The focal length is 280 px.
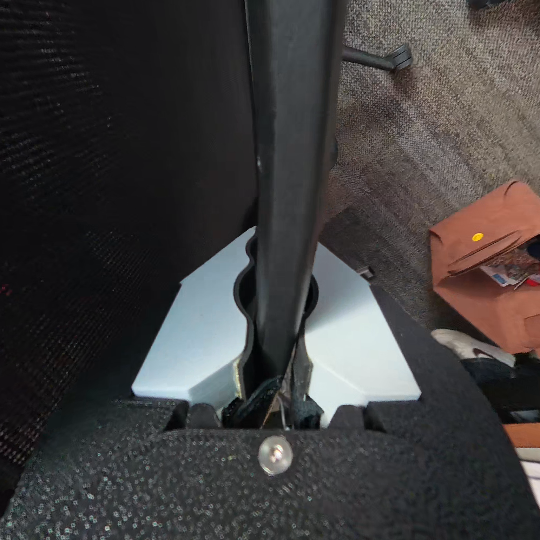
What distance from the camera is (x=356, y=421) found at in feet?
0.193

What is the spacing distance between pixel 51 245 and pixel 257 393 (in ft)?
0.293

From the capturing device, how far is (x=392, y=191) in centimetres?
95.7

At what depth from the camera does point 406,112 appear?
2.606 feet

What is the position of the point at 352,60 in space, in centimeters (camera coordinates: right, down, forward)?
(21.5, -54.7, 71.0)

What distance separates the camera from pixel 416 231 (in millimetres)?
1020

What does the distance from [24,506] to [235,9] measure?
0.267 meters

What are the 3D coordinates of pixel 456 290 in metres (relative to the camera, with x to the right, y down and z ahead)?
(0.582, 0.059, 0.879)

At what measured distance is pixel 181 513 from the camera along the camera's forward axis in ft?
0.147

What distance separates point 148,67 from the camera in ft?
0.437

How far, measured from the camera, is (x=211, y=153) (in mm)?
195

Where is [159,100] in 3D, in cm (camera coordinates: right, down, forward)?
(-5.7, -8.9, 14.4)

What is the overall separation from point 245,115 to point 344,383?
230mm

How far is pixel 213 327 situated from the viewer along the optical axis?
80 millimetres

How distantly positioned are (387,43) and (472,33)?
0.622ft

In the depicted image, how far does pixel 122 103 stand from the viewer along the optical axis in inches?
4.86

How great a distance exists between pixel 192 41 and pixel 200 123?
0.043m
